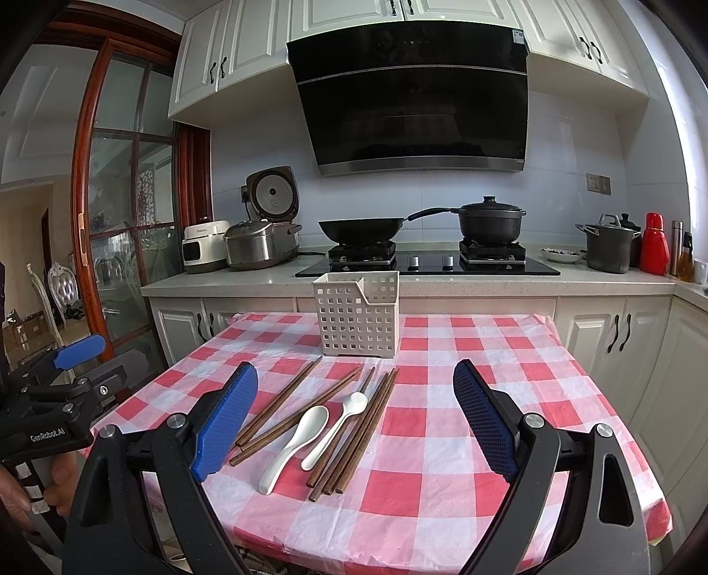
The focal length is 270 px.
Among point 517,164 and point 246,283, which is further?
point 517,164

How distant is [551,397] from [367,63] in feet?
3.668

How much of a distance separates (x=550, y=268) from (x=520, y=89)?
0.699 metres

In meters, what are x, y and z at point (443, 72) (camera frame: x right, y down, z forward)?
(0.319, -0.803, 0.719)

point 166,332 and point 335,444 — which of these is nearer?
point 335,444

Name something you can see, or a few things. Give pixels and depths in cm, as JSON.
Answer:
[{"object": "white perforated utensil basket", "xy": [356, 314], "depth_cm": 47.9}, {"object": "red-and-white checked tablecloth", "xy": [442, 485], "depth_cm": 21.7}]

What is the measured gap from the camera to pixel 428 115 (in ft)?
2.833

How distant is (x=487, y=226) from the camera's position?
2.541ft

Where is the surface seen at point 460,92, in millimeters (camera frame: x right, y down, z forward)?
(393, -749, 762)

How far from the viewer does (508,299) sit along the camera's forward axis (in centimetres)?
62.0

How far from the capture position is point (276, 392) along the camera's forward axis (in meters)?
0.405

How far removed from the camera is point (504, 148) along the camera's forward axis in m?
0.883

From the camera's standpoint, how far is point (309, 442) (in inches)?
11.63

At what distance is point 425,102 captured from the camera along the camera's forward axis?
82.8cm

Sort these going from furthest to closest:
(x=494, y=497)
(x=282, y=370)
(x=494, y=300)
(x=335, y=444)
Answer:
(x=494, y=300), (x=282, y=370), (x=335, y=444), (x=494, y=497)

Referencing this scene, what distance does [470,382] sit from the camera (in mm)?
100

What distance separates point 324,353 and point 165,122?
159.4 cm

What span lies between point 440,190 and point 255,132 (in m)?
1.003
